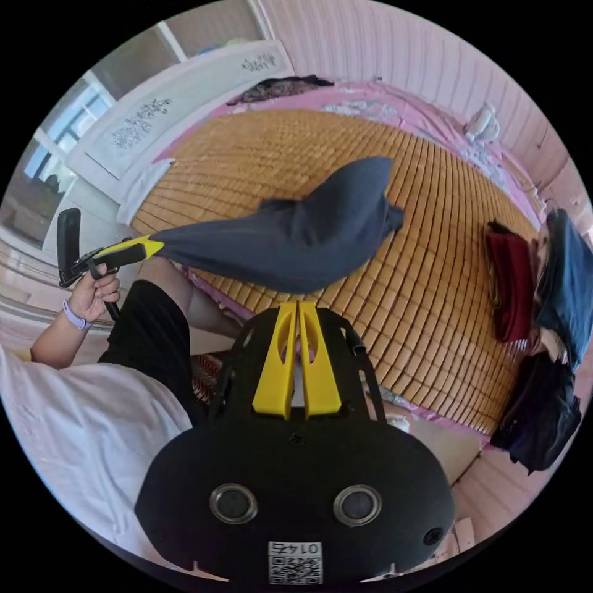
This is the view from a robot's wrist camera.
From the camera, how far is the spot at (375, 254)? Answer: That's 40.0 cm.
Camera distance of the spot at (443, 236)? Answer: It's 37.8 cm away.
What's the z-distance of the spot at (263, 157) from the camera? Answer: The depth is 55.6 cm.
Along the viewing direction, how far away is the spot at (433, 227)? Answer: The camera is 38.7 cm from the spot at (433, 227).
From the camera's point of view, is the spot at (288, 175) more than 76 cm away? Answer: no
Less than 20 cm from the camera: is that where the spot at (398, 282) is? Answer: no
